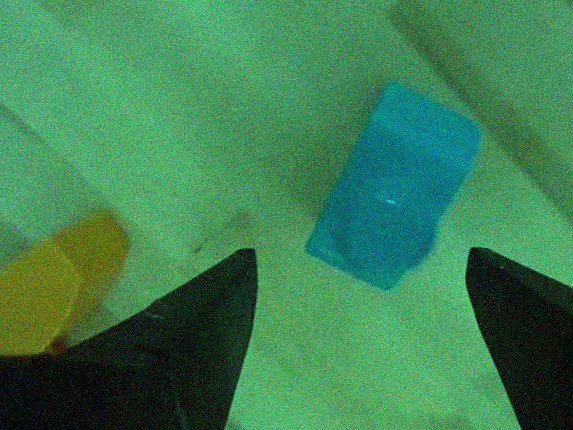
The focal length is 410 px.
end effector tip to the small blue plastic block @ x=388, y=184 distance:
2.5cm
